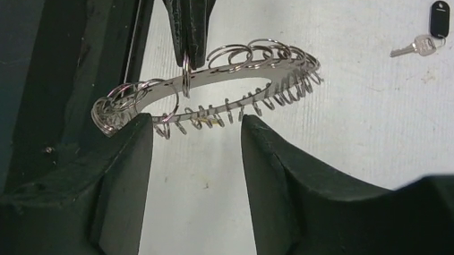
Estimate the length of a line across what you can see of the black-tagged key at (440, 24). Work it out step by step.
Physical size ≈ 4.7 cm
Opposite edges: (440, 1), (440, 38)
Apparent size = 38 − 1 = 37 px
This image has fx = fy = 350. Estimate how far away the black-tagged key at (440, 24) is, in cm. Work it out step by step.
Depth = focal length × physical size / apparent size = 350 × 4.7 / 37 = 44.5 cm
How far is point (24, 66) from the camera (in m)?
0.48
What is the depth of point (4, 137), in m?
0.47
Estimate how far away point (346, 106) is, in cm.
42.0
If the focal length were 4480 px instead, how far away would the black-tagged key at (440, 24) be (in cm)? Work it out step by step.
Depth = focal length × physical size / apparent size = 4480 × 4.7 / 37 = 569.1 cm
